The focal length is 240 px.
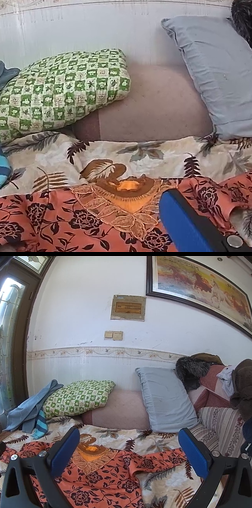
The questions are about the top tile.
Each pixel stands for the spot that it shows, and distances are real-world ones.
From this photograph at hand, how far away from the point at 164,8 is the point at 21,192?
37.95 inches

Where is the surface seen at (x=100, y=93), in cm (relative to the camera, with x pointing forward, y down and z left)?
(79.4, -10.7, 8.3)

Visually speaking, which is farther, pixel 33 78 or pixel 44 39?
pixel 44 39

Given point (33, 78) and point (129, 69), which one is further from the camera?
point (129, 69)

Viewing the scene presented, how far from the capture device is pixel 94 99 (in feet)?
2.611

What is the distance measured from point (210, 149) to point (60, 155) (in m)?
0.502

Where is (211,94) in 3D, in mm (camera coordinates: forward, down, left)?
(809, -106, -311)

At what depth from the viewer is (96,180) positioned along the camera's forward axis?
644 mm

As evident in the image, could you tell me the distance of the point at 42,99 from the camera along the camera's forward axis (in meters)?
0.762

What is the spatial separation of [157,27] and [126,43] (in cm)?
17.2

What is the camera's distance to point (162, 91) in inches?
35.38

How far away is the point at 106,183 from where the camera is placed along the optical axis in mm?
625

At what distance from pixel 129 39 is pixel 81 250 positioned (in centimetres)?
91.4

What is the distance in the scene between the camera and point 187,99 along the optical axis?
891mm

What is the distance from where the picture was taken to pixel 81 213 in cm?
51.2

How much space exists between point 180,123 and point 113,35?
50.6cm

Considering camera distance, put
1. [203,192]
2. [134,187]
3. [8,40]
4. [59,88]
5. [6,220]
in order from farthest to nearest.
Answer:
[8,40]
[59,88]
[134,187]
[203,192]
[6,220]

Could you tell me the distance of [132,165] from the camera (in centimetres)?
72.6

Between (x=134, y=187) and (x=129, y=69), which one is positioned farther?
(x=129, y=69)

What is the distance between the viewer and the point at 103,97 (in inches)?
31.59

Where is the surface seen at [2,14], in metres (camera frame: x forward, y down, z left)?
(0.960, -0.554, 0.571)

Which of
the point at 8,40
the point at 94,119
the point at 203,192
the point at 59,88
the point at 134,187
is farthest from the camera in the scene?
the point at 8,40

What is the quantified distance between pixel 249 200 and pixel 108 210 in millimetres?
382
